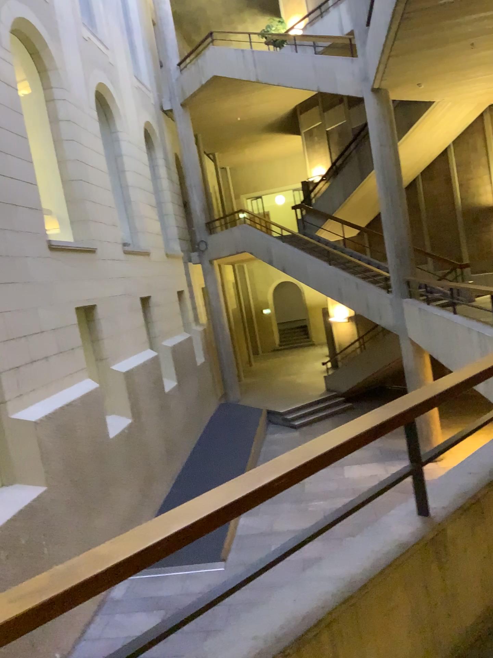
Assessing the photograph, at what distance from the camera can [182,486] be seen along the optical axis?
59.3 inches

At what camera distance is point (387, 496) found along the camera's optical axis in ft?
6.67

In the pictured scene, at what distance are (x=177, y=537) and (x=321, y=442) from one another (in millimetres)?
577

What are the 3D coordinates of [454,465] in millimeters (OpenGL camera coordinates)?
(915, -627, -2389)

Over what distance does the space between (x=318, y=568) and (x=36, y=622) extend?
1.01m

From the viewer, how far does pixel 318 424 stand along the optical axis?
74.6 inches

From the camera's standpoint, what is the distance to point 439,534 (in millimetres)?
1993

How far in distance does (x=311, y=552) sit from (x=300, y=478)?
1.36 ft

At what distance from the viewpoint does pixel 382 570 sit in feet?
5.87

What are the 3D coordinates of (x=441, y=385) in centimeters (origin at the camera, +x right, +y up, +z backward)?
(76, -25, -212)

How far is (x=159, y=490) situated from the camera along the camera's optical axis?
1.47 metres

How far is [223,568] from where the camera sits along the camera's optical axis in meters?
1.47

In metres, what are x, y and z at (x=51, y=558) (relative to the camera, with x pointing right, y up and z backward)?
(-0.43, -0.53, -1.22)

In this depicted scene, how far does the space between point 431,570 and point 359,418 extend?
635mm

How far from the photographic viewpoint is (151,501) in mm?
1424

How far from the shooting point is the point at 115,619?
1293 mm
